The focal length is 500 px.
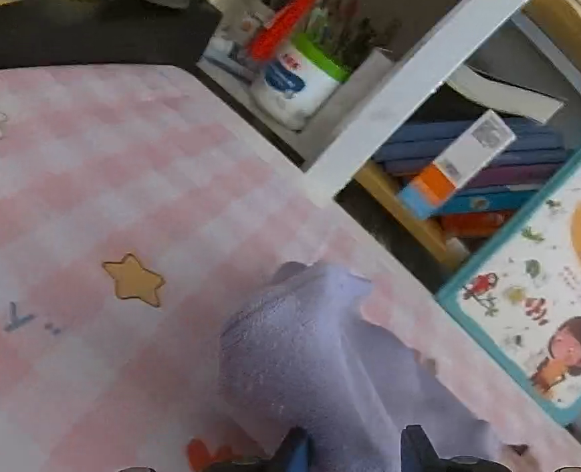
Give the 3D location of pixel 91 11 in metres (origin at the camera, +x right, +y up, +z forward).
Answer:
(-0.171, 0.193, 0.370)

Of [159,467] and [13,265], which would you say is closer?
[159,467]

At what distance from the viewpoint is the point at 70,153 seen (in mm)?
281

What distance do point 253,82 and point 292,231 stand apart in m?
0.281

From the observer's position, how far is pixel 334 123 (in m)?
0.582

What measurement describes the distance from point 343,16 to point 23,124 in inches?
20.50

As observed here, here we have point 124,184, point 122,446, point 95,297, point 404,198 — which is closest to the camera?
point 122,446

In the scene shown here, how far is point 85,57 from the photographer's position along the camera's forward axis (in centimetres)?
37.5

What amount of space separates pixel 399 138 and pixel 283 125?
13.8cm

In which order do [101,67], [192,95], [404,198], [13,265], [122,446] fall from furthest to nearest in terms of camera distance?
[404,198], [192,95], [101,67], [13,265], [122,446]

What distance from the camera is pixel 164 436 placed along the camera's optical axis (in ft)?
0.601

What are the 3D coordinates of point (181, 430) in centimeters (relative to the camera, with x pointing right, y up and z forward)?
(-4.7, -7.8, 19.1)

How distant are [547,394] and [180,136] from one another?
48.3 centimetres

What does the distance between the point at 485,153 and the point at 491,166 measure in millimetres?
68

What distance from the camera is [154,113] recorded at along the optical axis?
1.307 feet

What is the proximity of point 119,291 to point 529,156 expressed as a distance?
0.494 meters

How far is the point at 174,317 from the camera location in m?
0.240

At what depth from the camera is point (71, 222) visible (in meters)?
0.240

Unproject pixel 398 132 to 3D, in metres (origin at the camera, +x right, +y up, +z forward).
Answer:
(0.125, 0.125, 0.579)

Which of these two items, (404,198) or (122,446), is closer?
(122,446)

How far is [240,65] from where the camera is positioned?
620 mm

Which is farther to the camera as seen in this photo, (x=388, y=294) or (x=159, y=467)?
(x=388, y=294)

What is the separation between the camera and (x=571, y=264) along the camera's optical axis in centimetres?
49.4
